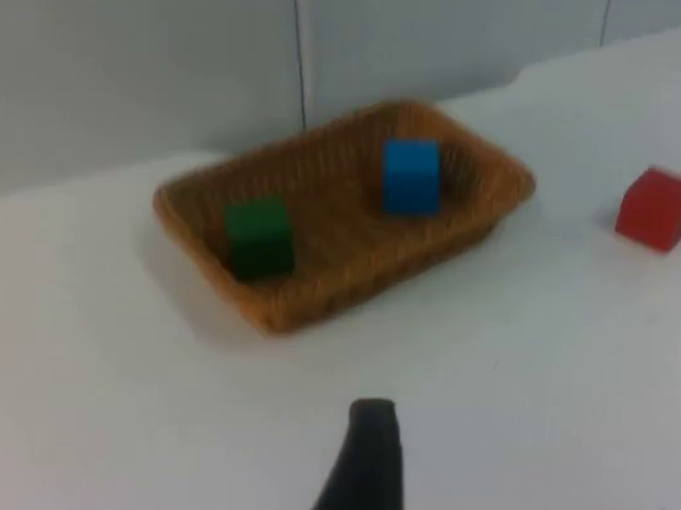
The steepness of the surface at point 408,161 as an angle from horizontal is 2°.
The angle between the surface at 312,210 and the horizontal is 0°.
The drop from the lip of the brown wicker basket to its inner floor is 5.5 centimeters.
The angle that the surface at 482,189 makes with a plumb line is 17°.
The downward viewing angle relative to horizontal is 41°.
